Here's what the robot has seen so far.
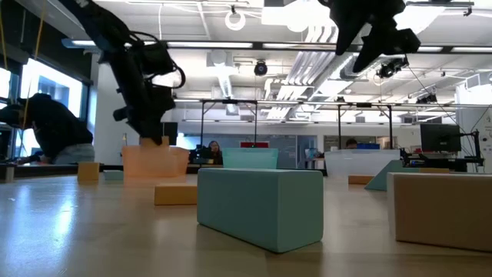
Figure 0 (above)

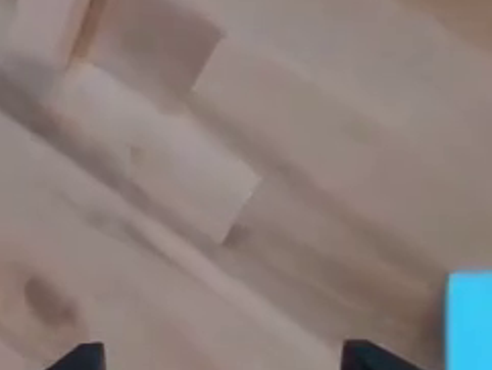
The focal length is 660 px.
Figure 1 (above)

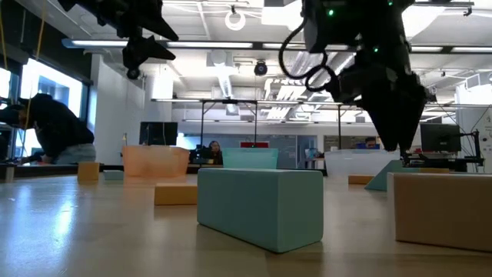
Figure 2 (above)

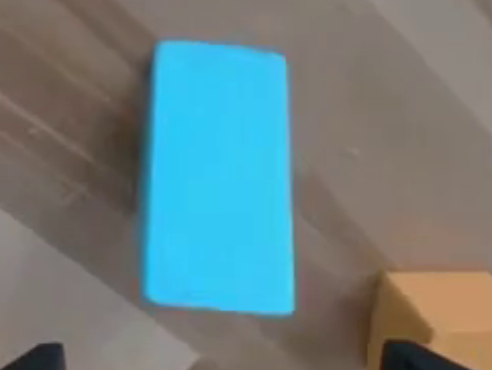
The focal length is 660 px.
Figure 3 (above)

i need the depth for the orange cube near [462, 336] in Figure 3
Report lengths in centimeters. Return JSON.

{"value_cm": 14.6}

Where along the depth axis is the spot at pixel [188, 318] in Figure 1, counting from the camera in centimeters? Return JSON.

{"value_cm": 29.9}

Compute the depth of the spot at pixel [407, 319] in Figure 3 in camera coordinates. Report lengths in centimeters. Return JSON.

{"value_cm": 15.8}

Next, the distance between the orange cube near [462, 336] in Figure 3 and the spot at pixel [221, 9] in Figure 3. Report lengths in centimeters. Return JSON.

{"value_cm": 8.9}

